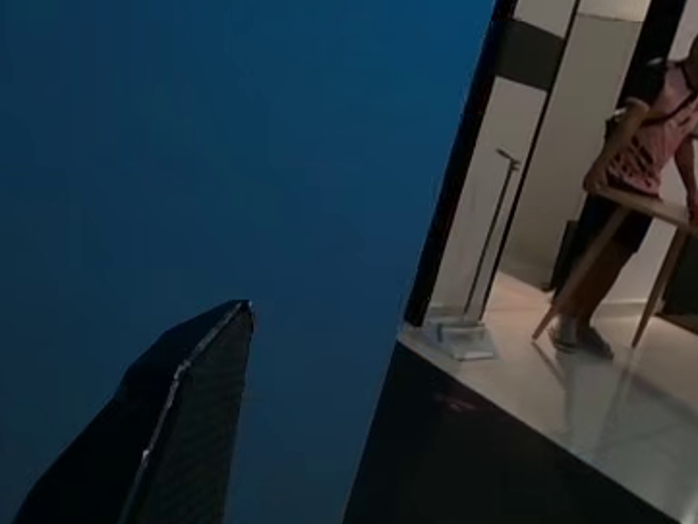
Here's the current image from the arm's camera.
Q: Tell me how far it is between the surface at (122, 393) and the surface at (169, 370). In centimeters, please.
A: 0.7 centimeters
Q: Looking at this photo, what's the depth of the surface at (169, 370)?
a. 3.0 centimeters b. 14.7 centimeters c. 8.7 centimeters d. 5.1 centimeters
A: c
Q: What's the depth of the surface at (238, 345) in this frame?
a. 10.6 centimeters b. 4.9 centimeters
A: a
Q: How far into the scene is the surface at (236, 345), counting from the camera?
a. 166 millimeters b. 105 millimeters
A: b
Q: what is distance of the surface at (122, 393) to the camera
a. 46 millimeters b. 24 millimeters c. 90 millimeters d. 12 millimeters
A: c
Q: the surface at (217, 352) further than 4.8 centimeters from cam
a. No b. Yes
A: b
